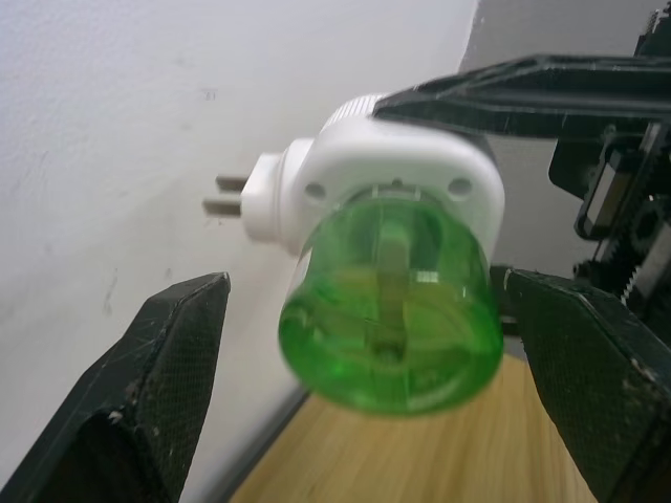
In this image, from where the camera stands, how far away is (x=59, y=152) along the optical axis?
0.156 m

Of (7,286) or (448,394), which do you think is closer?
(448,394)

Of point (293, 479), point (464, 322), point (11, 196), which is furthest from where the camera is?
point (293, 479)

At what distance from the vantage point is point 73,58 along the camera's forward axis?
0.150m

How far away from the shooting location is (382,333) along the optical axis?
86mm

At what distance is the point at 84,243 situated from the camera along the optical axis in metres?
0.177

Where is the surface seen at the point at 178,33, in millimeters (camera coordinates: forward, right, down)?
(185, -71, -99)

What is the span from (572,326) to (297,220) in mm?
67

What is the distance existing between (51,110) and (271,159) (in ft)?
0.305

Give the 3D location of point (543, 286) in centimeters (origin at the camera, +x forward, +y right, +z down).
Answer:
(8.4, 4.3, 0.8)

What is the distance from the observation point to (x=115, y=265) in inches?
7.67

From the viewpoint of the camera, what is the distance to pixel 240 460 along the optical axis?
1.234 feet

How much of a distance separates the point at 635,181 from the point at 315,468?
0.339 metres

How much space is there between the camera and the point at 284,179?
107 mm

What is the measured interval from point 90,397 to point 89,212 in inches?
5.59

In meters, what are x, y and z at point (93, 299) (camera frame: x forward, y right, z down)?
(0.190, -0.113, 0.023)

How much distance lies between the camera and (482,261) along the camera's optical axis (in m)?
0.094

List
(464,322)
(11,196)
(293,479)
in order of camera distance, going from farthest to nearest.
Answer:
(293,479) > (11,196) > (464,322)

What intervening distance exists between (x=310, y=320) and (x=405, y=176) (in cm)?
4.0

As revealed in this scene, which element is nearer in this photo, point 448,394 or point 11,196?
point 448,394

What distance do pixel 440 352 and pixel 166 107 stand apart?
0.172 metres

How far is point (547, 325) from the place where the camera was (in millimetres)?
83

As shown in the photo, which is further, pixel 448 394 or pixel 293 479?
pixel 293 479
